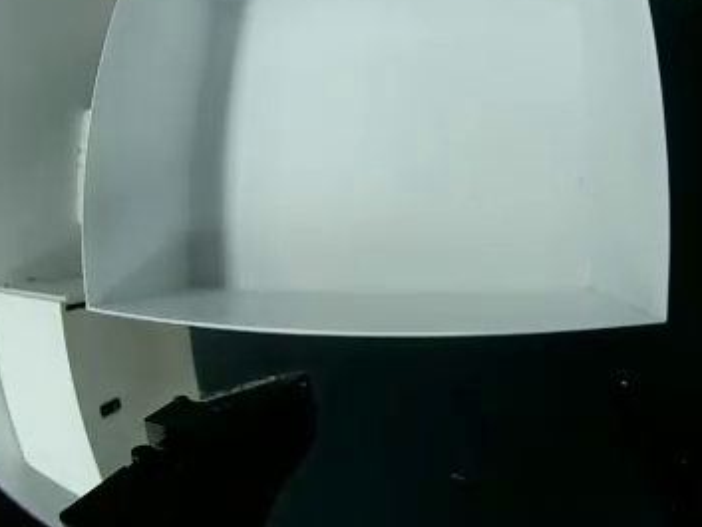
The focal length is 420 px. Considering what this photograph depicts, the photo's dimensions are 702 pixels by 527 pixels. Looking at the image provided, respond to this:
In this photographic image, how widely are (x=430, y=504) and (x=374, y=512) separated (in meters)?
0.058

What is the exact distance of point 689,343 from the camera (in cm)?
28.6

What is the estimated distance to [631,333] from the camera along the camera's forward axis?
301 mm

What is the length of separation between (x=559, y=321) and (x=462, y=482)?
0.723 feet

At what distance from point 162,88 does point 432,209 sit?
0.270 meters

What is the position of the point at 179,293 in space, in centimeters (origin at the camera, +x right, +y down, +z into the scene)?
(-15.8, 2.8, 36.3)

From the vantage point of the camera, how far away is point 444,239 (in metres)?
0.337

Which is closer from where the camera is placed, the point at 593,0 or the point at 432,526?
the point at 593,0

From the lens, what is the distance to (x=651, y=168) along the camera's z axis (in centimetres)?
18.0

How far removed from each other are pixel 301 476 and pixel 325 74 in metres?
0.385

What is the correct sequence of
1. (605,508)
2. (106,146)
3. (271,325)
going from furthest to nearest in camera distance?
(605,508) > (106,146) > (271,325)

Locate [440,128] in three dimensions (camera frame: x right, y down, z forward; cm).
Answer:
(7.1, -11.2, 33.0)

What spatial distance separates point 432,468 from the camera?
35.6 centimetres

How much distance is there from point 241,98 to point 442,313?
0.274 meters

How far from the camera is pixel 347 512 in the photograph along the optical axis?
0.383m

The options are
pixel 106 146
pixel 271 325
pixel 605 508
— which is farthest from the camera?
pixel 605 508

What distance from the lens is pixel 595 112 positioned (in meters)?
0.270

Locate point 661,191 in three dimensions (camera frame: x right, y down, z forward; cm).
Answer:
(15.6, -3.6, 16.9)

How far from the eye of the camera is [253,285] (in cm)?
38.4

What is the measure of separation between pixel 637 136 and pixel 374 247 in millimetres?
222

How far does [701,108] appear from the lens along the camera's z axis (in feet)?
0.870

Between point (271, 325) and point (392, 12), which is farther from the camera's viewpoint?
point (392, 12)

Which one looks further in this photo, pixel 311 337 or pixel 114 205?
pixel 311 337
